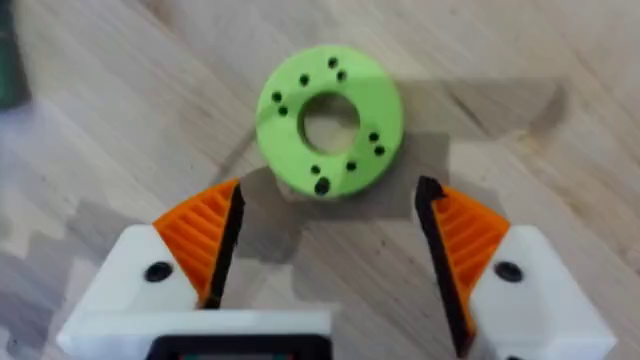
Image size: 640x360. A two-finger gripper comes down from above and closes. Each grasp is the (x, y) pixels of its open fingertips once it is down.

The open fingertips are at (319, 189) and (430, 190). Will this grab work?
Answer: No

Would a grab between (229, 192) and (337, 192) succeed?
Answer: No

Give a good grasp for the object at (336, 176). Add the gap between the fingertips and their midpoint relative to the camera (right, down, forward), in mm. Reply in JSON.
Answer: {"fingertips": [[287, 43], [328, 120]], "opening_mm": 53, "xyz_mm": [-10, -57, 227]}

